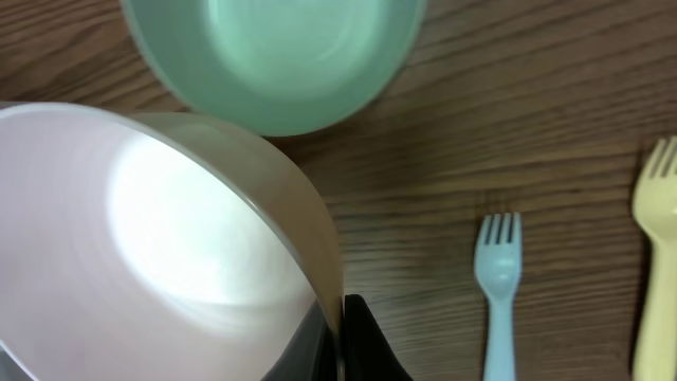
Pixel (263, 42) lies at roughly 17.8 cm from the camera.
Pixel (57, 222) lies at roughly 12.2 cm from the camera.
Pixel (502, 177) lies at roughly 18.6 cm from the camera.
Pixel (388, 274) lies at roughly 21.2 cm from the camera.
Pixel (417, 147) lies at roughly 18.6 cm from the camera.
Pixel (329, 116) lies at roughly 15.6 cm from the camera.
